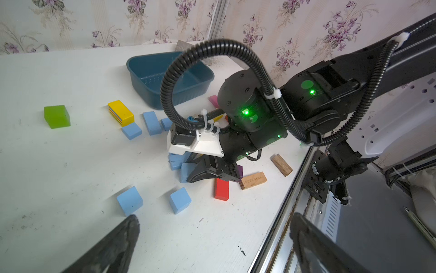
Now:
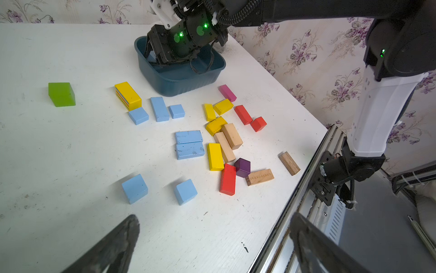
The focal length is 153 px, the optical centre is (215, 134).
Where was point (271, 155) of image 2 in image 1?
[263, 158]
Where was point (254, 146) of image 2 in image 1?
hidden
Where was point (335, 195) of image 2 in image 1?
[329, 192]
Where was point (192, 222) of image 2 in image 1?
[188, 230]
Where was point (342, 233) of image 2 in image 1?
[339, 230]
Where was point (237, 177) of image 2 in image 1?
[230, 182]
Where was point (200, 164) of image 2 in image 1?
hidden
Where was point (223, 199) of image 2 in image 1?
[218, 204]
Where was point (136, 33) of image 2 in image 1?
[128, 53]
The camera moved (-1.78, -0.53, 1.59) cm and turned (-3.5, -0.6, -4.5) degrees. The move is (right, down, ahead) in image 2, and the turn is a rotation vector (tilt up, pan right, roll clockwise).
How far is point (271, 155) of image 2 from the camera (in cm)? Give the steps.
In image 1: (263, 158)
Lens distortion: small
With the camera's turn undone = (263, 158) rotated by (3.5, 0.6, 4.5) degrees = (263, 152)
Parallax in x = 263 - 271 = -8 px, too small to triangulate
Depth by eye: about 44.1 cm
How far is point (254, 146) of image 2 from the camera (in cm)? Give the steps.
In image 1: hidden, so can't triangulate
Depth by eye: about 43.6 cm
